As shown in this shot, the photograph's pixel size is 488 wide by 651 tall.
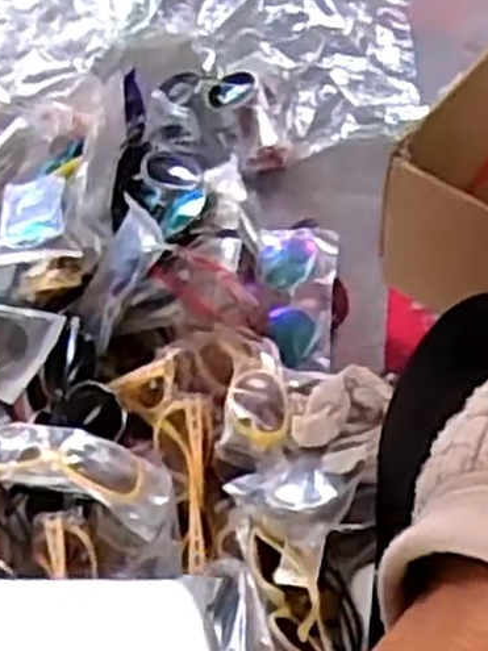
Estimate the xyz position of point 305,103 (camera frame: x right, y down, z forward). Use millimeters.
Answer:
(72, -254, 1181)

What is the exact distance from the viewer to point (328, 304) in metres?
0.967

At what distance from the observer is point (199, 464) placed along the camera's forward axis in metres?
0.821

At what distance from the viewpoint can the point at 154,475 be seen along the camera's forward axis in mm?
817

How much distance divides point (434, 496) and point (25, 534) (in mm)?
556

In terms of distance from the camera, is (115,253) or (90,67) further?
(90,67)

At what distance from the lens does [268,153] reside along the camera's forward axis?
1121 mm

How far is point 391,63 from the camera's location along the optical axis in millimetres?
1238

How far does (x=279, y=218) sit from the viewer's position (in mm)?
1098

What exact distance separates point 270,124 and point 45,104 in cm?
24.9

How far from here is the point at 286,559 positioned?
770 millimetres

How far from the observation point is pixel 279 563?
0.772 m

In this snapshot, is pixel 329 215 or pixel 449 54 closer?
pixel 329 215

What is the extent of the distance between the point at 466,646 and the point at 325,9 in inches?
43.20

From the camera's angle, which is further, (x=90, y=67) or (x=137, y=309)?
(x=90, y=67)

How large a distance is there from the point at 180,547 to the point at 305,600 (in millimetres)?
110

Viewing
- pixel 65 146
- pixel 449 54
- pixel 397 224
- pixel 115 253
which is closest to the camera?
pixel 397 224

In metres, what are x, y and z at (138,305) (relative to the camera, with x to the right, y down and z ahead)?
(-0.097, -0.017, 0.947)

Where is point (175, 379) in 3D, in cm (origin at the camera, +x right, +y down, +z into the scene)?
(-5.6, 4.5, 83.7)

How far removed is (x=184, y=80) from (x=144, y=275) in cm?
37.6

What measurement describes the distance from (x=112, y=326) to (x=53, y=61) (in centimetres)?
36.8

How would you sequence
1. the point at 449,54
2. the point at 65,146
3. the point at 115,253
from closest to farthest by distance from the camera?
1. the point at 115,253
2. the point at 65,146
3. the point at 449,54

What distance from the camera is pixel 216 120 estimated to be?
1155 mm
